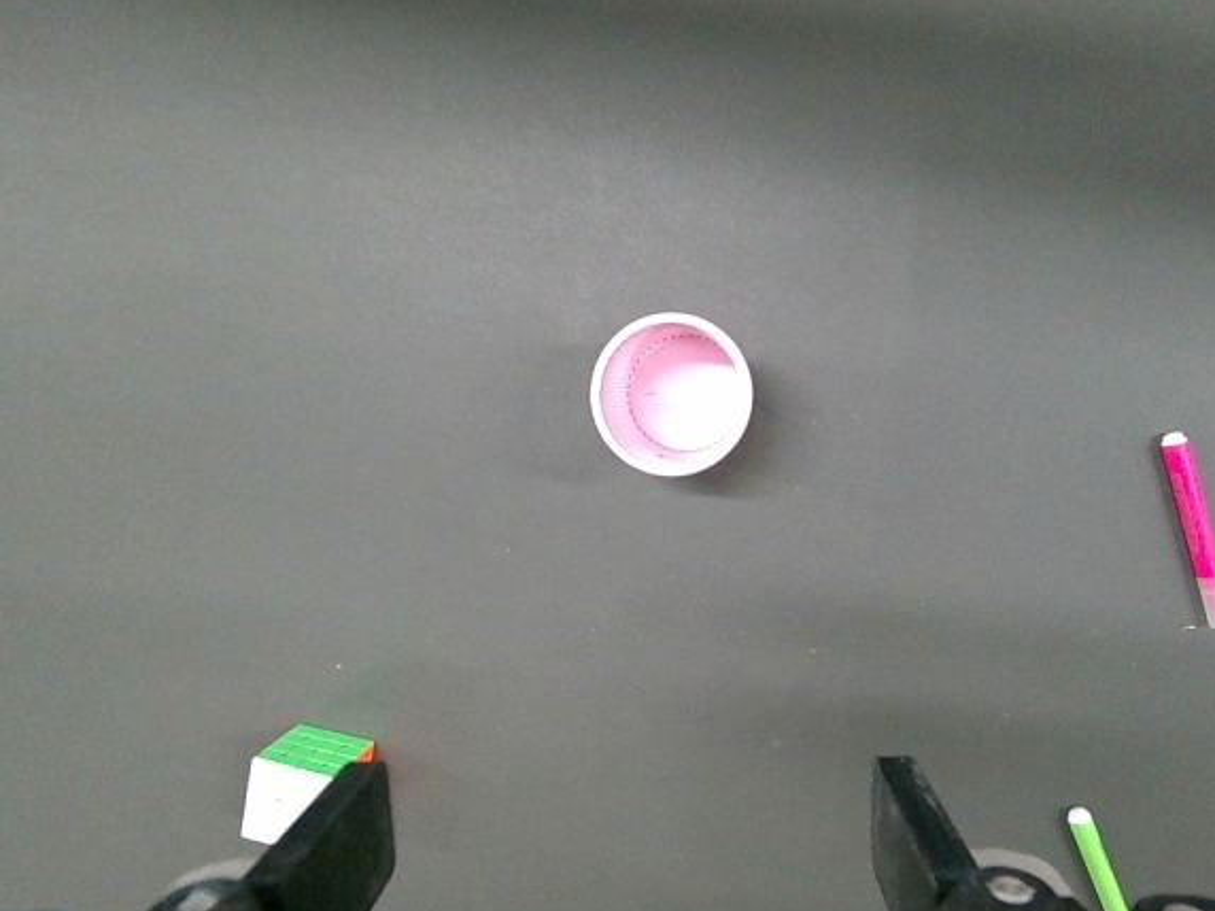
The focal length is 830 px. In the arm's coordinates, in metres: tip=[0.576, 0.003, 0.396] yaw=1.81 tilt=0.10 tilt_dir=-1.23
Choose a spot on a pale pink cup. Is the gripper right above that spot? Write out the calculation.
Pale pink cup: at (670, 393)
Spot straight below the gripper: (728, 536)
Offset right in the picture ≈ -0.035 m
Offset up in the picture ≈ 0.096 m
Picture right, in the arm's axes = (cos(yaw), sin(yaw)) = (cos(1.81), sin(1.81)) = (-0.237, 0.972)
Picture up, in the arm's axes = (-sin(yaw), cos(yaw)) = (-0.972, -0.237)
Move = offset right × picture right + offset up × picture up = -0.035 × (-0.237, 0.972) + 0.096 × (-0.972, -0.237) = (-0.085, -0.057) m
New position = tip + move = (0.576, 0.003) + (-0.085, -0.057) = (0.491, -0.054) m
Length of the move = √((-0.085)² + (-0.057)²) = 0.102 m
Lined up (within 0.02 m)? 0.102 ≥ 0.02, so no
